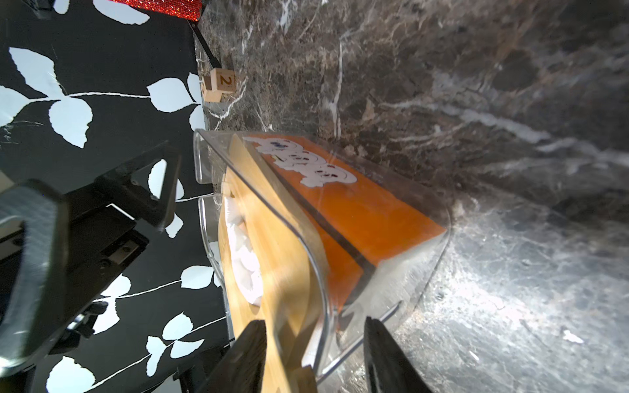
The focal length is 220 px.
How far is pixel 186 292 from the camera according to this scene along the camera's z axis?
0.65 meters

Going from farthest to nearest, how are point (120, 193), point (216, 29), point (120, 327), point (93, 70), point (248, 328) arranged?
1. point (120, 327)
2. point (93, 70)
3. point (216, 29)
4. point (120, 193)
5. point (248, 328)

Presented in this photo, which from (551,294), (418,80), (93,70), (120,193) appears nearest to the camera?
(551,294)

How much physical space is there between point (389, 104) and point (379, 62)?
3.0 centimetres

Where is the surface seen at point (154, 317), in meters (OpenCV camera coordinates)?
(-0.435, 0.298, 0.609)

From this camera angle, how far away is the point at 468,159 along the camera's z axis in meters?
0.12

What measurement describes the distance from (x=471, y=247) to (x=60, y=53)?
719 millimetres

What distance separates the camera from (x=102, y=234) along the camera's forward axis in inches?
7.00

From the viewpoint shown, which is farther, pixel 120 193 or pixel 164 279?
pixel 164 279

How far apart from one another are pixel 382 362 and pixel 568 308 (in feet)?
0.34

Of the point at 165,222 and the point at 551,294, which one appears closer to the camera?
the point at 551,294

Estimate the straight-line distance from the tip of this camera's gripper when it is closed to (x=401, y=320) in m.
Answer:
0.11

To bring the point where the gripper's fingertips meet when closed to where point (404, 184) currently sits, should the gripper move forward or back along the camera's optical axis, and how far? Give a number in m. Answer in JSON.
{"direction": "forward", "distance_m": 0.063}

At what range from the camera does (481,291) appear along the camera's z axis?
13.1 centimetres

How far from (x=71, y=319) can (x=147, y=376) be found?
28.04 inches

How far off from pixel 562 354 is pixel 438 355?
6.9cm

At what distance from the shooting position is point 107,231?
182mm

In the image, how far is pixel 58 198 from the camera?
0.306 ft

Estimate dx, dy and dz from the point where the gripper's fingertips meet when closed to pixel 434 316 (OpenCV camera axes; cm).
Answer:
(8.7, 2.5, 6.1)

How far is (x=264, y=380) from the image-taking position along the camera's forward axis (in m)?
0.10

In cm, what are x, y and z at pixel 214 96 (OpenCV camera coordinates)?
(-18.4, -18.6, 41.6)

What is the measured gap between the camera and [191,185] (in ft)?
1.99

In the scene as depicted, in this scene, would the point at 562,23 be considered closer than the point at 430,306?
Yes

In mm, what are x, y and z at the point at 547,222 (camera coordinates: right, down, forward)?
(112, 9, 104)

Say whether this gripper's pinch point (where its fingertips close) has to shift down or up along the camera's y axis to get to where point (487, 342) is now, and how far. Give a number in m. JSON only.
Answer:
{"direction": "down", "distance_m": 0.028}

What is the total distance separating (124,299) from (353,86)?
2.337ft

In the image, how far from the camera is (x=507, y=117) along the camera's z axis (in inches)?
4.32
